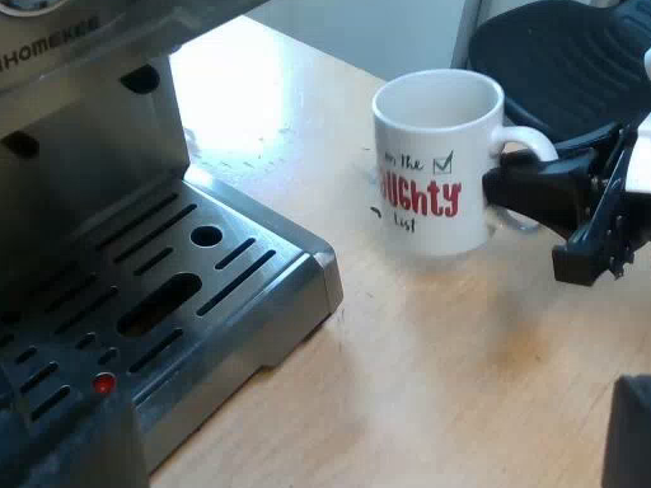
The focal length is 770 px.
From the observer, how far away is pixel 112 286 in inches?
17.00

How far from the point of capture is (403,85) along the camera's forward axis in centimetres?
49.7

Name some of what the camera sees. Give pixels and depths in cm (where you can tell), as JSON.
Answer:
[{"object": "espresso machine", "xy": [54, 123]}, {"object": "table", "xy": [446, 390], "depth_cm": 46.4}, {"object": "mug", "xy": [435, 162], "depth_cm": 44.7}]

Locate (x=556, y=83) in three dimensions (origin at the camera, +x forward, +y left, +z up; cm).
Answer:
(103.2, -30.8, 21.5)

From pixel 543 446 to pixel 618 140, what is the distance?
178mm

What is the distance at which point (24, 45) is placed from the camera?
0.237 metres

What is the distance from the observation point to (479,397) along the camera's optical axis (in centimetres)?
46.2

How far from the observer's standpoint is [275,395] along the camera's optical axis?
17.79 inches

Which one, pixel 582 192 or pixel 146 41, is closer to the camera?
pixel 146 41

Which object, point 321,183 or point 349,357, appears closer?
point 349,357

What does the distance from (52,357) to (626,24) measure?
105.5 centimetres

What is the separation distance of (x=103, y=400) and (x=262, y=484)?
12.46 inches

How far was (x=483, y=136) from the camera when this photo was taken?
0.440 meters

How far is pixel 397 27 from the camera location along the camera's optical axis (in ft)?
4.798

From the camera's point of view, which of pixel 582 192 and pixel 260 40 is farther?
pixel 260 40

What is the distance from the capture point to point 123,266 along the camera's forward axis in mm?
444

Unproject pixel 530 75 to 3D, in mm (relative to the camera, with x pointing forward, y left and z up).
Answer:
(1043, -277, 227)

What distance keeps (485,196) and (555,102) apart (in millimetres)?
586
